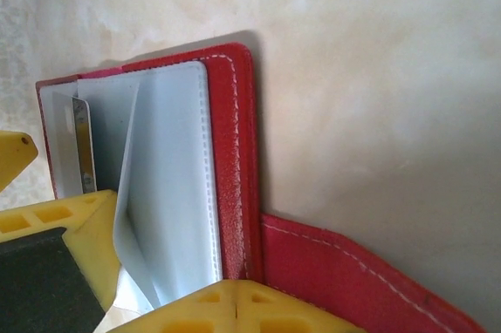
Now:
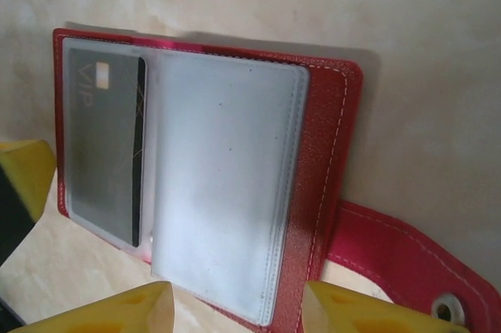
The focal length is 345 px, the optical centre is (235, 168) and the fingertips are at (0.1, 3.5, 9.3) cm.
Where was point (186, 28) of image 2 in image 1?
[125, 30]
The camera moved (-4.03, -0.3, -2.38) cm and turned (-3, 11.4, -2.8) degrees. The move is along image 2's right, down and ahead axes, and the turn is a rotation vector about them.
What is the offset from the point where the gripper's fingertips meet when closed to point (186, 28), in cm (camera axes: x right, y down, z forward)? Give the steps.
In image 1: (125, 30)
Lens distortion: small
Without the rotation = (125, 30) rotated by (3, -11.4, 2.8) degrees = (48, -13)
Shift in x = 48 - 186 = -138 px
Pixels from centre = 48 - 235 = -187 px
Depth = (focal length · move right - pixels from centre · move ahead) / shift = (345 · (-4.03) - (-187) · (-2.38)) / (-138) = (-1390.35 - 445.06) / (-138) = -1835.41 / (-138) = 13.3 cm
Right of the camera = (x - centre x) · depth / focal length = (186 - 235) · 13.3 / 345 = -1.9 cm
Down from the camera = (y - centre y) · depth / focal length = (28 - 168) · 13.3 / 345 = -5.4 cm
Offset = (right, down, depth) - fingertips = (-1.9, -5.4, 13.3) - (0.1, 3.5, 9.3) = (-2.0, -8.9, 4.0) cm
Between the fingers? no
